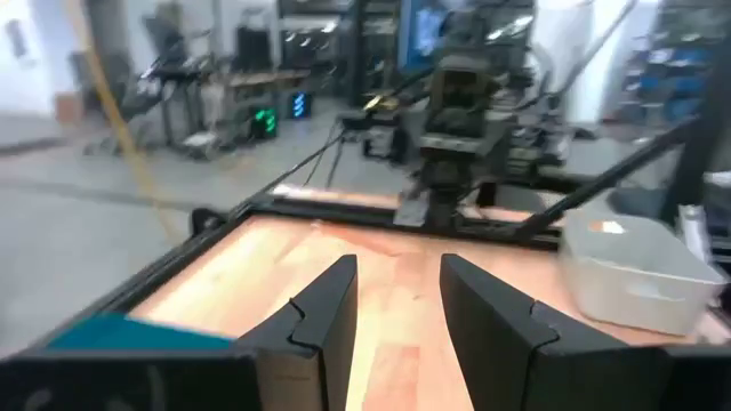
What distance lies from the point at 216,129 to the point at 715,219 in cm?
464.9

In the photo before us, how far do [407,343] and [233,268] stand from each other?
0.281 metres

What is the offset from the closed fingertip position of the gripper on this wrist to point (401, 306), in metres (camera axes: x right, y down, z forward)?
(0.033, 0.108, 0.369)

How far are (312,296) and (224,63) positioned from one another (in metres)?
5.219

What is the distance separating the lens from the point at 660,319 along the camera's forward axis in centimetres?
43.1

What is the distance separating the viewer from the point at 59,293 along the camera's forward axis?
184.7cm

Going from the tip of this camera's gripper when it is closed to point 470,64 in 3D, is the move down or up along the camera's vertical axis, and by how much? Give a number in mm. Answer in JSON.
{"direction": "up", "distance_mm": 165}

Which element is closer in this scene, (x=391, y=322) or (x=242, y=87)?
(x=391, y=322)

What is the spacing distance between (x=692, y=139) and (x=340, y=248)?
55.4cm

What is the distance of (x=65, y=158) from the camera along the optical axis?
3.968 m

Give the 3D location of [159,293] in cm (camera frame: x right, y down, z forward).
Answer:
(-27.4, 11.2, 48.0)

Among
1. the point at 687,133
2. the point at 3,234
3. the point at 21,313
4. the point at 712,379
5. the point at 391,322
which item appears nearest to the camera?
the point at 712,379

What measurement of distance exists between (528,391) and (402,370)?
347 mm

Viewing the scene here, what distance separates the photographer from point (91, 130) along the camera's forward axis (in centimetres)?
456.7

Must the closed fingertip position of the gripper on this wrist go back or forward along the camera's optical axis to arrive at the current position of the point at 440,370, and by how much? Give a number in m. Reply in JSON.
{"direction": "forward", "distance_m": 0.272}

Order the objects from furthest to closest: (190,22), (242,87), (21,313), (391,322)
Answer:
1. (242,87)
2. (190,22)
3. (21,313)
4. (391,322)

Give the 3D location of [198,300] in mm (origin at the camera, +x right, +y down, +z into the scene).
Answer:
(-218, 118, 472)

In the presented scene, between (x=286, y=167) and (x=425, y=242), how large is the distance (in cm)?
351.5

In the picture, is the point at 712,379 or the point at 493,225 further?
the point at 493,225

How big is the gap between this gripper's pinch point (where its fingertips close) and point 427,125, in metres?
0.295

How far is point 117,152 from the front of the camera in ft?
13.830

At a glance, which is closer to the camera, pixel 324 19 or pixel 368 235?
pixel 368 235

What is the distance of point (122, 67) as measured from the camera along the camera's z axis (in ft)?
13.977

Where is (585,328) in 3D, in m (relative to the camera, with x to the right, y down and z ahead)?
(0.038, 0.021, 0.064)

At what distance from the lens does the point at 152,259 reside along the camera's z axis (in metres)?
2.195

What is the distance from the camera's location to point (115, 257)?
2186mm

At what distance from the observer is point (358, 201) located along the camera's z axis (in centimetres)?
78.4
